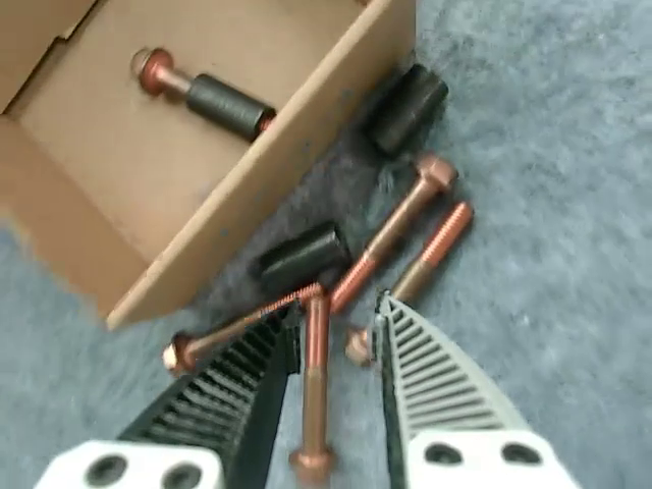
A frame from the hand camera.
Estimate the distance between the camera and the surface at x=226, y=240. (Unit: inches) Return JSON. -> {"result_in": 7.3}
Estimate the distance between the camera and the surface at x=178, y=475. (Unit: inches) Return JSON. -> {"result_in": 2.9}
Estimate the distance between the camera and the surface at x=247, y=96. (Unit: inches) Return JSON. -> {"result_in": 7.6}
